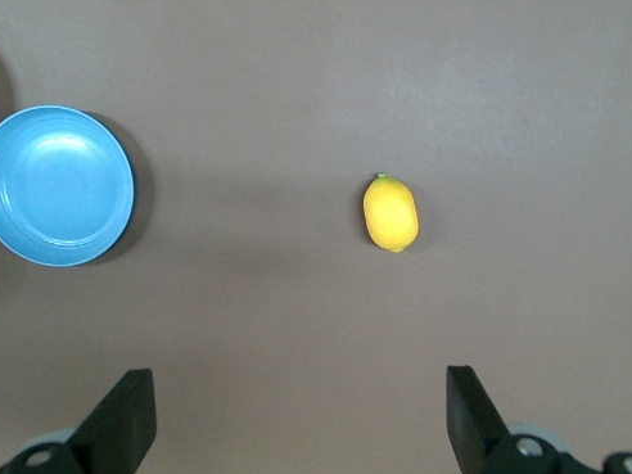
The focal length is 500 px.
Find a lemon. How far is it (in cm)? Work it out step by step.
Pixel: (389, 211)
Opposite edges: (380, 173), (399, 251)
Size in pixels = √((399 - 380)² + (251 - 173)²) = 80 px
Actual size ≈ 9.0 cm
Depth = focal length × actual size / size in pixels = 500 × 9.0 / 80 = 56.2 cm
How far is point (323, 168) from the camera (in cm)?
60.9
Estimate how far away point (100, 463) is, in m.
0.115
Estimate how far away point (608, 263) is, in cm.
60.6
